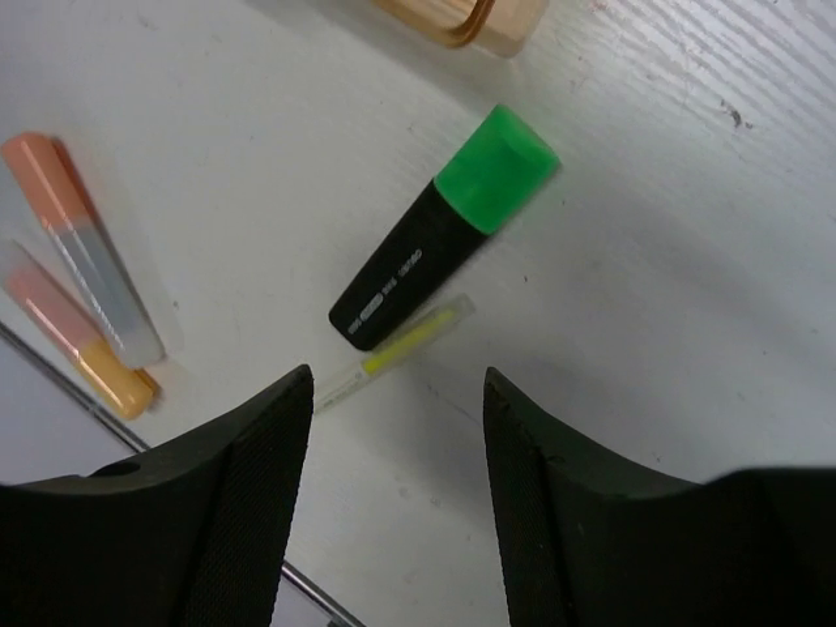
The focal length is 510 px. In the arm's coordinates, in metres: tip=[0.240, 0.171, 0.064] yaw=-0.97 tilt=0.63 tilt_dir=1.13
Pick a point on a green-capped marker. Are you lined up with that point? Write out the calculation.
Green-capped marker: at (503, 163)
Where the gripper would land if lowered straight down: (450, 319)
Error right in the picture ≈ 0.019 m
Error up in the picture ≈ 0.058 m
Picture right, in the arm's axes = (cos(yaw), sin(yaw)) = (cos(-0.97), sin(-0.97)) = (0.565, -0.825)
Picture up, in the arm's axes = (-sin(yaw), cos(yaw)) = (0.825, 0.565)
Move = error right × picture right + error up × picture up = 0.019 × (0.565, -0.825) + 0.058 × (0.825, 0.565) = (0.059, 0.017) m
New position = tip + move = (0.240, 0.171) + (0.059, 0.017) = (0.299, 0.188) m
Length of the move = √(0.059² + 0.017²) = 0.061 m
Lined up (within 0.02 m)? 0.061 ≥ 0.02, so no
